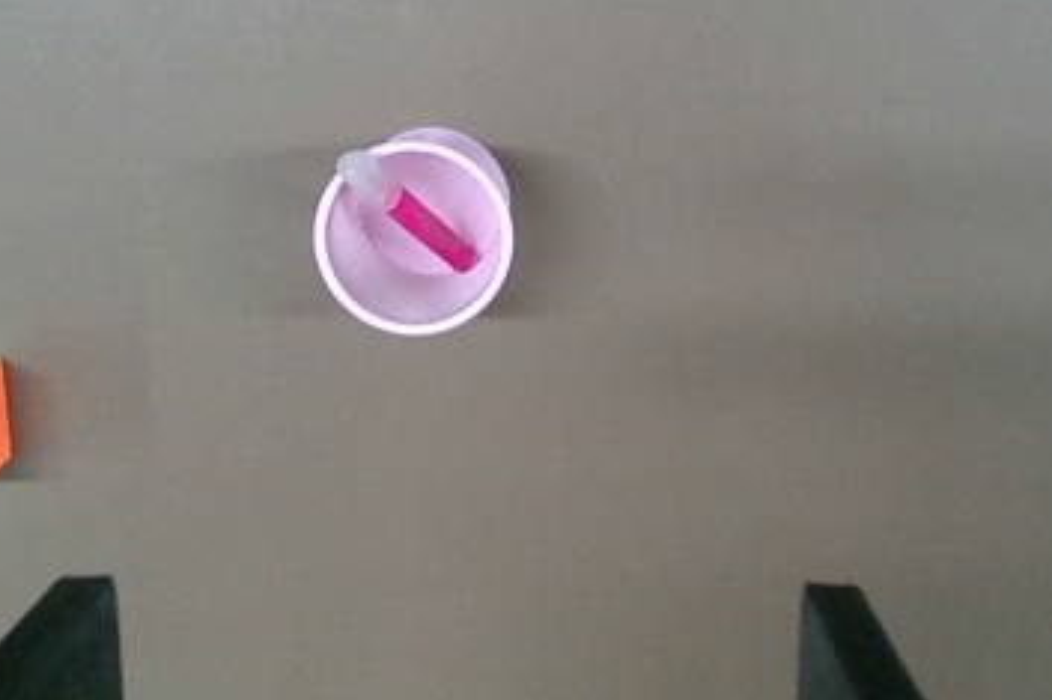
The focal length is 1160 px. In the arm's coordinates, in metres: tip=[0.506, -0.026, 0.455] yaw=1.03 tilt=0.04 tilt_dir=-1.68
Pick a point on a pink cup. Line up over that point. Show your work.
Pink cup: at (388, 281)
Where the gripper would land: (544, 245)
Gap right in the picture ≈ -0.078 m
Gap up in the picture ≈ -0.013 m
Picture right, in the arm's axes = (cos(yaw), sin(yaw)) = (cos(1.03), sin(1.03)) = (0.515, 0.857)
Picture up, in the arm's axes = (-sin(yaw), cos(yaw)) = (-0.857, 0.515)
Move = gap right × picture right + gap up × picture up = -0.078 × (0.515, 0.857) + (-0.013) × (-0.857, 0.515) = (-0.029, -0.074) m
New position = tip + move = (0.506, -0.026) + (-0.029, -0.074) = (0.477, -0.100) m
Length of the move = √((-0.029)² + (-0.074)²) = 0.079 m
Lined up to begin with (within 0.02 m)? 0.079 ≥ 0.02, so no
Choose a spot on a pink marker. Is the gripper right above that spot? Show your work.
Pink marker: at (362, 174)
Where the gripper would land: (544, 245)
Gap right in the picture ≈ -0.076 m
Gap up in the picture ≈ 0.047 m
Picture right, in the arm's axes = (cos(yaw), sin(yaw)) = (cos(1.03), sin(1.03)) = (0.515, 0.857)
Picture up, in the arm's axes = (-sin(yaw), cos(yaw)) = (-0.857, 0.515)
Move = gap right × picture right + gap up × picture up = -0.076 × (0.515, 0.857) + 0.047 × (-0.857, 0.515) = (-0.079, -0.041) m
New position = tip + move = (0.506, -0.026) + (-0.079, -0.041) = (0.427, -0.067) m
Length of the move = √((-0.079)² + (-0.041)²) = 0.089 m
Lined up (within 0.02 m)? 0.089 ≥ 0.02, so no
